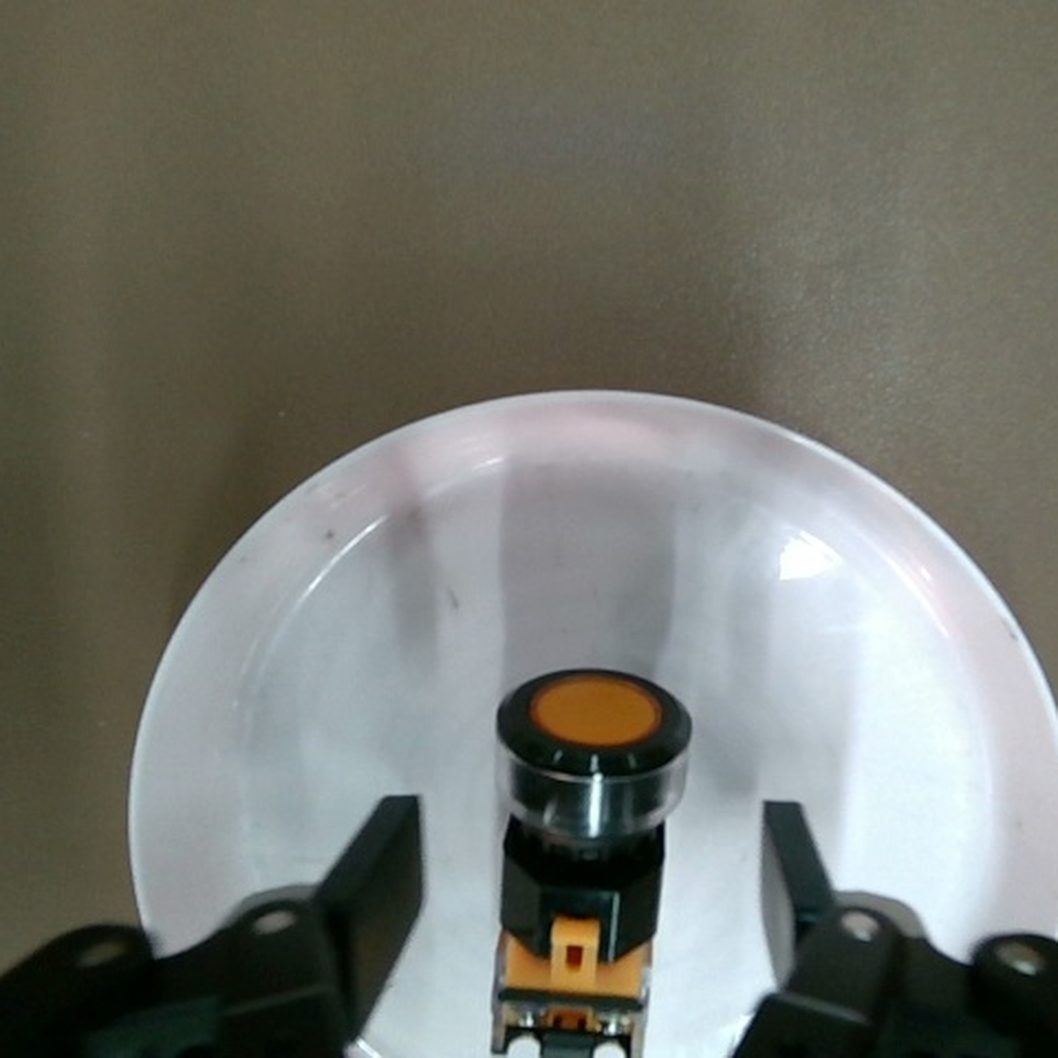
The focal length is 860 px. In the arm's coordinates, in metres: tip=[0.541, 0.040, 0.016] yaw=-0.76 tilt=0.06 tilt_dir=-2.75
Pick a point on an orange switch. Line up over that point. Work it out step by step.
Orange switch: pixel (589, 838)
Where the gripper would land: (597, 843)
Gap right in the picture: about 0.001 m
Gap up in the picture: about 0.013 m
Picture right, in the arm's axes = (cos(yaw), sin(yaw)) = (cos(-0.76), sin(-0.76)) = (0.725, -0.689)
Picture up, in the arm's axes = (-sin(yaw), cos(yaw)) = (0.689, 0.725)
Move = gap right * picture right + gap up * picture up = 0.001 * (0.725, -0.689) + 0.013 * (0.689, 0.725) = (0.010, 0.009) m
Target = tip + move = (0.541, 0.040) + (0.010, 0.009) = (0.551, 0.049) m
Distance to move = sqrt(0.010^2 + 0.009^2) = 0.013 m
Lined up to begin with (within 0.02 m)? 0.013 < 0.02, so yes
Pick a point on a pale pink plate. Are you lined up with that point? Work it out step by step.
Pale pink plate: pixel (340, 640)
Where the gripper would land: (597, 843)
Gap right in the picture: about -0.052 m
Gap up in the picture: about 0.036 m
Picture right, in the arm's axes = (cos(yaw), sin(yaw)) = (cos(-0.76), sin(-0.76)) = (0.725, -0.689)
Picture up, in the arm's axes = (-sin(yaw), cos(yaw)) = (0.689, 0.725)
Move = gap right * picture right + gap up * picture up = -0.052 * (0.725, -0.689) + 0.036 * (0.689, 0.725) = (-0.013, 0.062) m
Target = tip + move = (0.541, 0.040) + (-0.013, 0.062) = (0.528, 0.102) m
Distance to move = sqrt((-0.013)^2 + 0.062^2) = 0.063 m
Lined up (within 0.02 m)? 0.063 >= 0.02, so no
